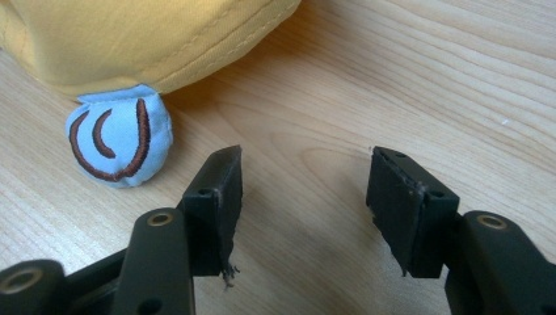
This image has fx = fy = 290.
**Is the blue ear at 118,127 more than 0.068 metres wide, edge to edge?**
nope

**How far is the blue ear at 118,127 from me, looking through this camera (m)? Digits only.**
0.102

